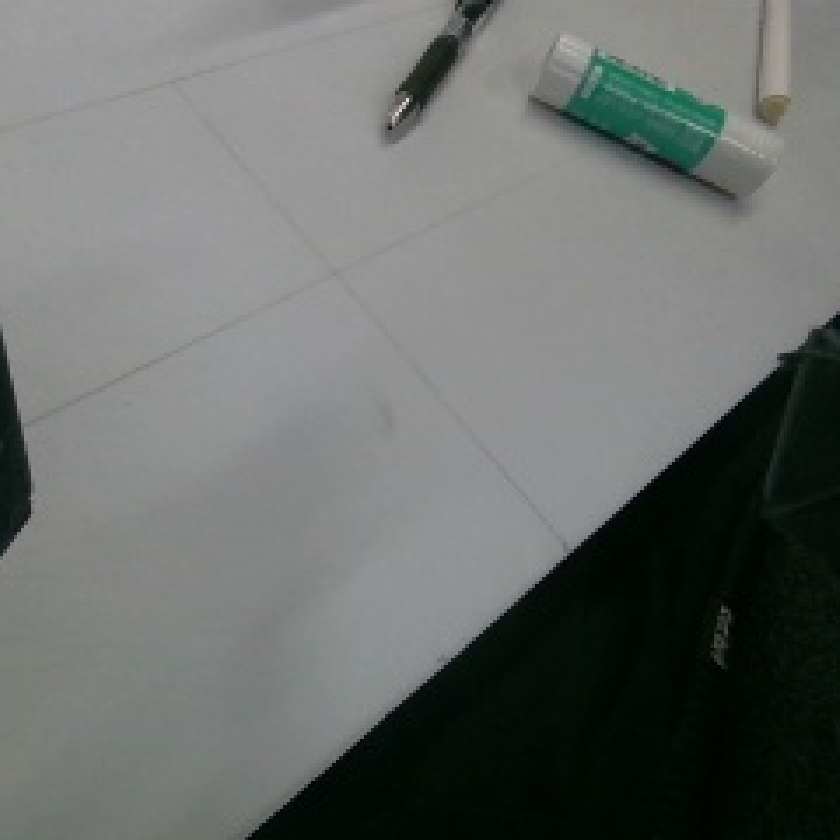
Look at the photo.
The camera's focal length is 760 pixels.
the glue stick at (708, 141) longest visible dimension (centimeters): 9.5
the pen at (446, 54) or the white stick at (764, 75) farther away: white stick
